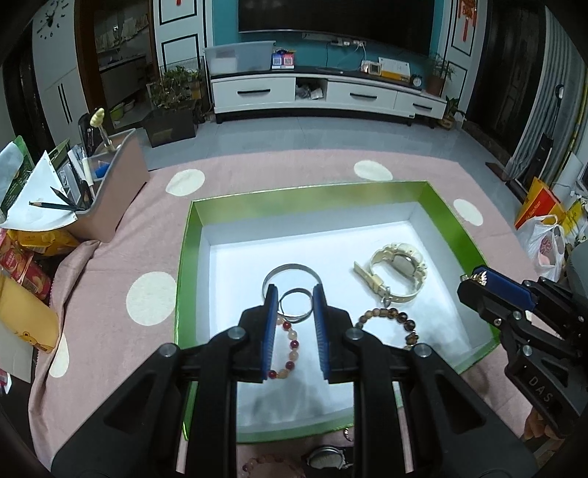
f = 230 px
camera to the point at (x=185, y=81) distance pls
Around 1284 mm.
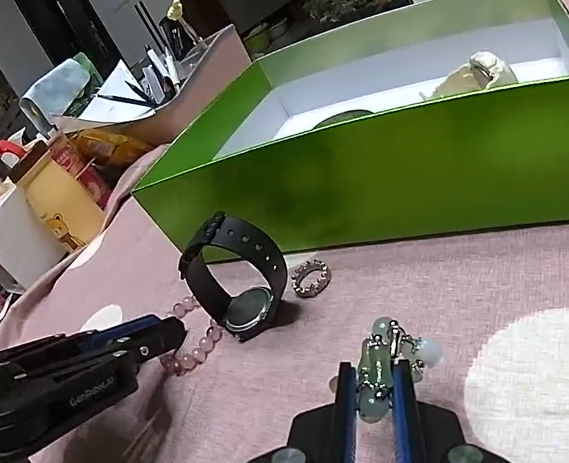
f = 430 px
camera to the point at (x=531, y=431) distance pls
Around 116 mm.
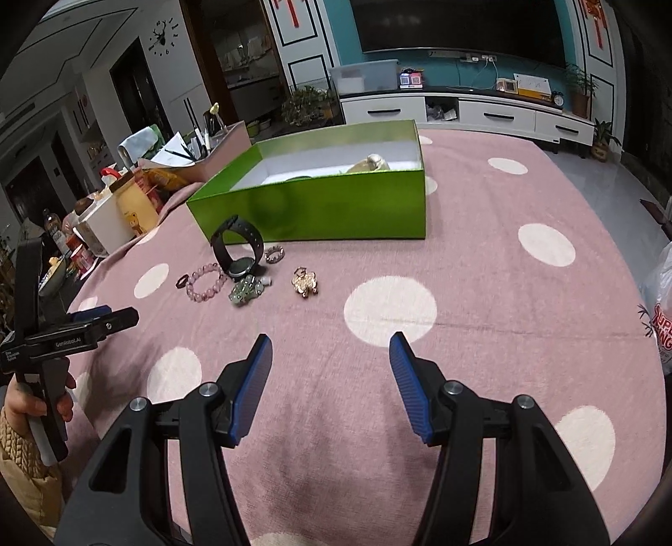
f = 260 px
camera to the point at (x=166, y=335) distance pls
Around 227 mm.
